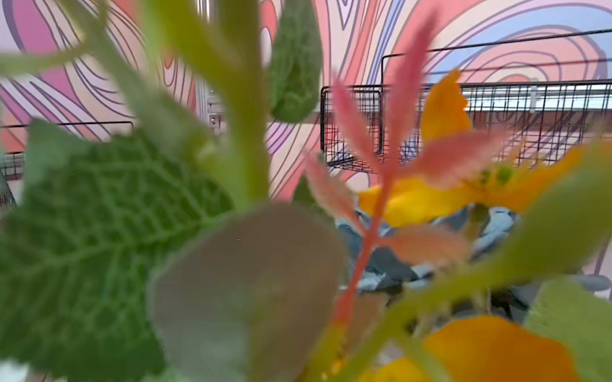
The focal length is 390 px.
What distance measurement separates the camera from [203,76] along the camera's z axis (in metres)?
0.06

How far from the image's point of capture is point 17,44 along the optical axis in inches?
22.79

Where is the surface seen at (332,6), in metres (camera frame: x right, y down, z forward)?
(0.041, -0.294, 0.676)

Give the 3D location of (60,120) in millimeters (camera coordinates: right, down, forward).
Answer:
(-423, -113, 632)

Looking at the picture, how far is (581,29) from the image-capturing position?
1.577ft

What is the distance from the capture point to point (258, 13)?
0.201 ft

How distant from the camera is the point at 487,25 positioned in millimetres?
539

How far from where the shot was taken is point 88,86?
0.67 metres

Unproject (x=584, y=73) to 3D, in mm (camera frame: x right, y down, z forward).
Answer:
(317, -125, 483)

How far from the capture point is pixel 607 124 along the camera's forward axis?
0.46m

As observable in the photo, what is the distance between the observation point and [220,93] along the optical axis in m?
0.06

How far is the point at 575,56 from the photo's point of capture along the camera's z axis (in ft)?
1.60
